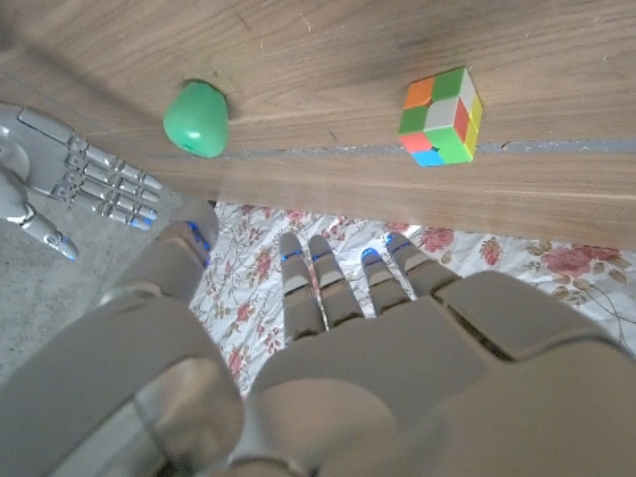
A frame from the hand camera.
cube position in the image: (440, 117)
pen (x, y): Pen not found.
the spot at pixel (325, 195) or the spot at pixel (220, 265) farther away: spot at pixel (220, 265)
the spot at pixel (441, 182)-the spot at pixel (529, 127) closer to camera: spot at pixel (529, 127)
